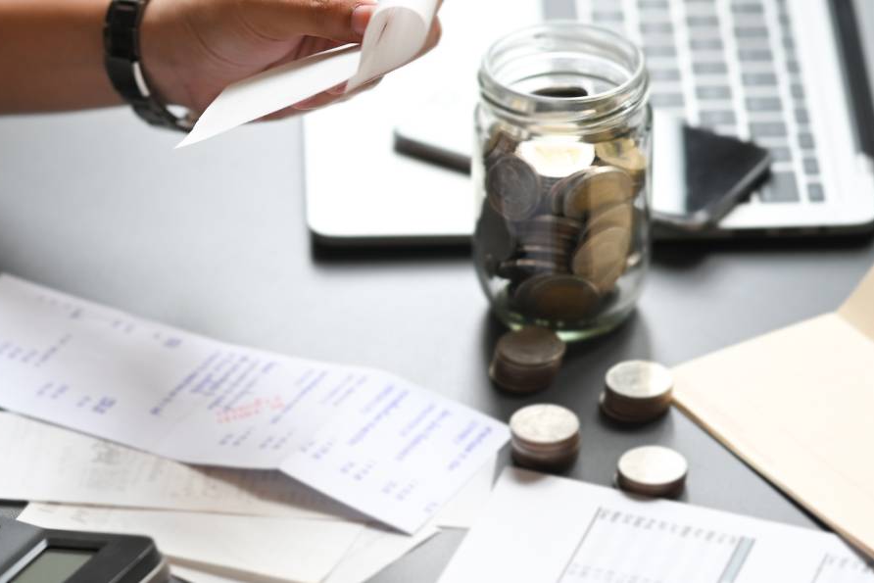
Compute the depth of the printed receipt at (212, 402) in camera coordinates. I need it in cm. Round it.
=> 87 cm
Compute the depth of the glass jar at (561, 177) in camera coordinates. I need it in cm. Round it.
=> 82 cm
Could you tell me how far apart the printed receipt at (212, 402) and the glass jar at (561, 177) really are? I need it in cm. Round it.
=> 16 cm
Along its longest axis, how long is the glass jar at (561, 177)? I need it in cm. Round it.
=> 12 cm
